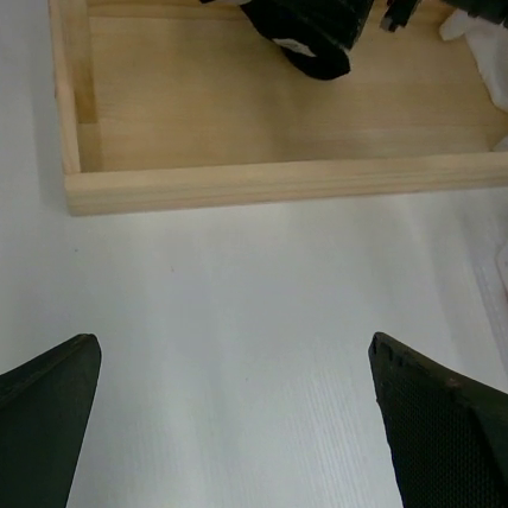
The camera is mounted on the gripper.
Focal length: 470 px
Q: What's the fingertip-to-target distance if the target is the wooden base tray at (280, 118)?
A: approx 15.4 inches
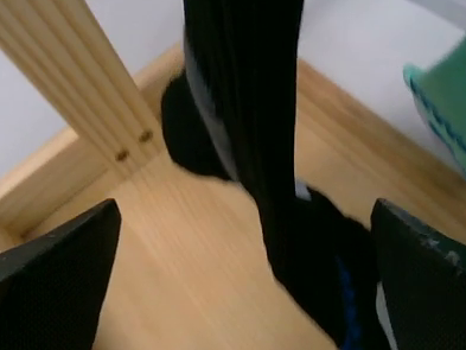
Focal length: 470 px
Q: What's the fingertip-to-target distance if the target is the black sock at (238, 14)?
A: approx 3.2 inches
